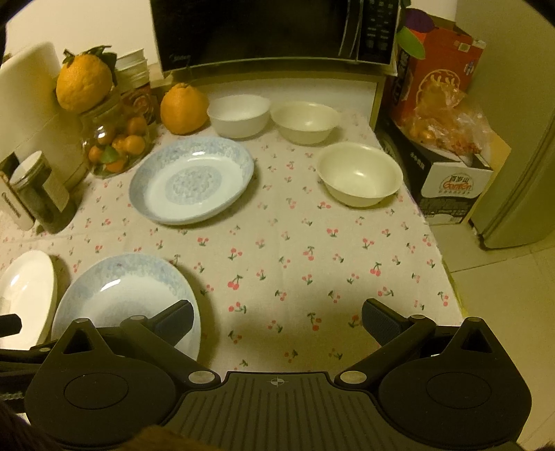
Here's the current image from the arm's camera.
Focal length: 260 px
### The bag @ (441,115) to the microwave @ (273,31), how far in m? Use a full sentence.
Measured point to point, the bag @ (441,115) and the microwave @ (273,31) are 0.452 m apart.

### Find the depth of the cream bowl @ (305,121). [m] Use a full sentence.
The range from the camera to the cream bowl @ (305,121) is 0.434 m.

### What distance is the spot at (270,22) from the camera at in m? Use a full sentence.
From the viewpoint of this photo, the spot at (270,22) is 0.323 m away.

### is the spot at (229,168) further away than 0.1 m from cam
yes

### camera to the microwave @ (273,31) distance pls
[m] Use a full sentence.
The picture puts the microwave @ (273,31) at a depth of 0.338 m.

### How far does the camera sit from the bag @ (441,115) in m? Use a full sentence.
The bag @ (441,115) has a depth from the camera of 0.505 m.

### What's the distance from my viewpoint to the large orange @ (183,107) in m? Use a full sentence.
The large orange @ (183,107) appears at a camera distance of 0.388 m.

